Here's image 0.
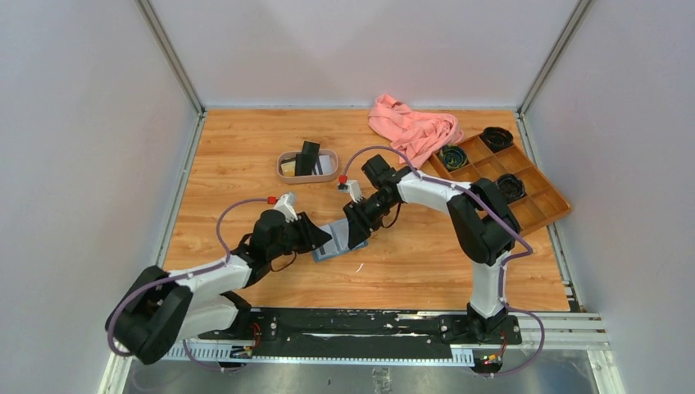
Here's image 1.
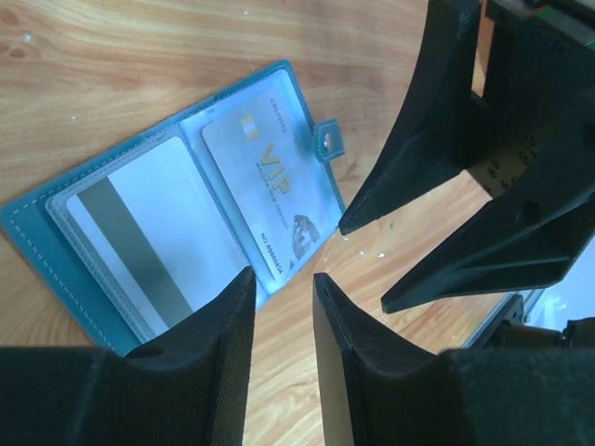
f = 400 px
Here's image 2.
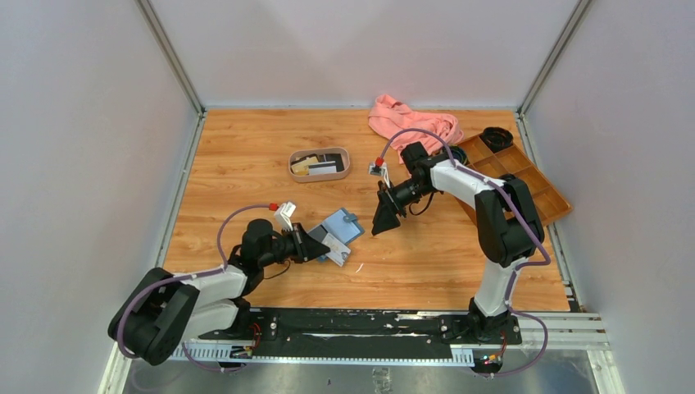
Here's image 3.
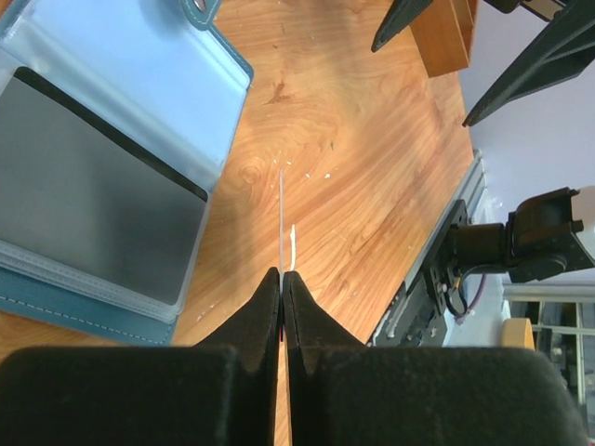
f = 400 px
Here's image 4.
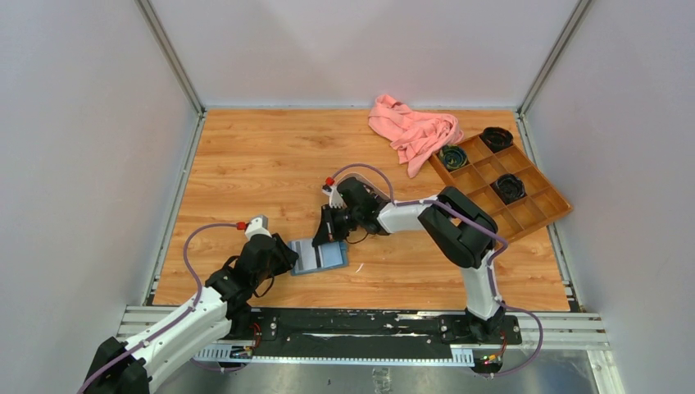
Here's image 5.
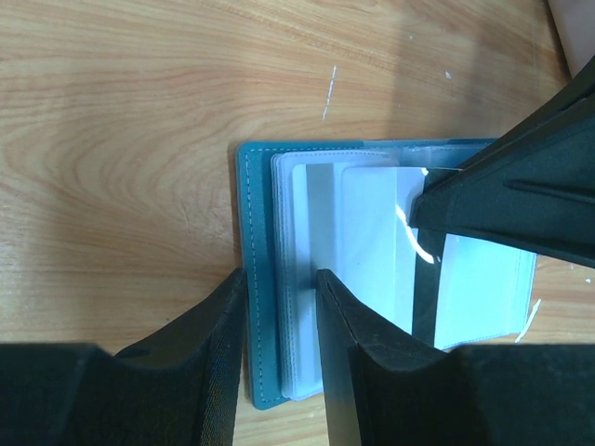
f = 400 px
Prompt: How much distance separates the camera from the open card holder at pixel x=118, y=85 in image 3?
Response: It's roughly 15.3 centimeters from the lens.

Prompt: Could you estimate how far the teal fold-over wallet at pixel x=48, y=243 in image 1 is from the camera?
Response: I'd say 13.2 centimeters.

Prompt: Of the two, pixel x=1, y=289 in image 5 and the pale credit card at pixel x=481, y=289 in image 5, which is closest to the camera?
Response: Pixel x=1, y=289 in image 5, by the look of it.

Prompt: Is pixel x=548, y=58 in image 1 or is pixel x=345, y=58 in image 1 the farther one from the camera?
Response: Pixel x=345, y=58 in image 1 is further away.

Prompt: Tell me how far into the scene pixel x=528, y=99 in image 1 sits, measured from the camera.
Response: Around 15.5 centimeters.

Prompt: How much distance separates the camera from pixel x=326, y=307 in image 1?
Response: It's 10.6 centimeters away.

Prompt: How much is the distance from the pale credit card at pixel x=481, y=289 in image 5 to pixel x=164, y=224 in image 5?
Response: Somewhere around 15.2 centimeters.

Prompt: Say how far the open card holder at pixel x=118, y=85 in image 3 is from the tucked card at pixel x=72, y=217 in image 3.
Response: Close to 5.6 centimeters.

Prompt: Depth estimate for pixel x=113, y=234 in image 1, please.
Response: I'd say 14.2 centimeters.

